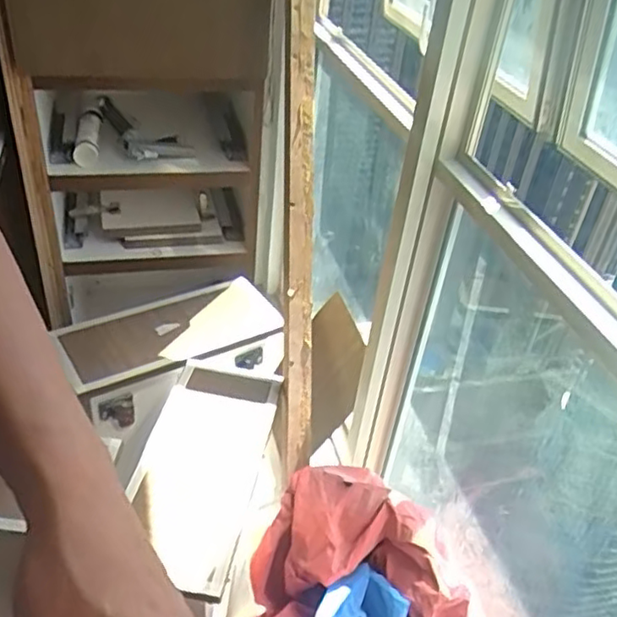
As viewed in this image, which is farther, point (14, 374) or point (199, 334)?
point (199, 334)

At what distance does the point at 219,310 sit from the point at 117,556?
1108mm

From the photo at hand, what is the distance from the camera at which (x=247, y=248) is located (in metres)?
1.540

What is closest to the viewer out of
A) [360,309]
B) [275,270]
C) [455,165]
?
[455,165]

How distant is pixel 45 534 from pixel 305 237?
3.016 feet

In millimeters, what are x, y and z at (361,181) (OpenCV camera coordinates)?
(120, -289, 1451)

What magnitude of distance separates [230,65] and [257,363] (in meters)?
0.634

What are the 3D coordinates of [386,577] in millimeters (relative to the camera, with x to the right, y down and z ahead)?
(131, 450, 1070)

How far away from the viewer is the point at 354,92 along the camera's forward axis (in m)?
1.292

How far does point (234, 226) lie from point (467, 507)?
0.816 m

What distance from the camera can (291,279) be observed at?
118.8cm

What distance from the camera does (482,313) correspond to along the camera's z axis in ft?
4.881

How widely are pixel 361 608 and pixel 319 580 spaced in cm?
8.1

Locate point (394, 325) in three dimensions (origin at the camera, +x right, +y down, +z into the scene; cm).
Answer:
(19.4, 3.9, 144.7)

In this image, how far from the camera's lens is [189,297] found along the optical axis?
4.887ft

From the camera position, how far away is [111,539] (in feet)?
1.003

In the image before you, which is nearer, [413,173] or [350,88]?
[413,173]

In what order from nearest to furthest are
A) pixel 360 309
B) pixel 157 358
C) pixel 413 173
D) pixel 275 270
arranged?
pixel 413 173
pixel 157 358
pixel 360 309
pixel 275 270

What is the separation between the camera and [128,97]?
1453 mm

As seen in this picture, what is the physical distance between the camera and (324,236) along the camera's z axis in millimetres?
1686

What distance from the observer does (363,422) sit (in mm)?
1652

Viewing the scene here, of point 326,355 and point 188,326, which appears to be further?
point 326,355

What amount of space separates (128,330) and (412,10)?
89.3 centimetres
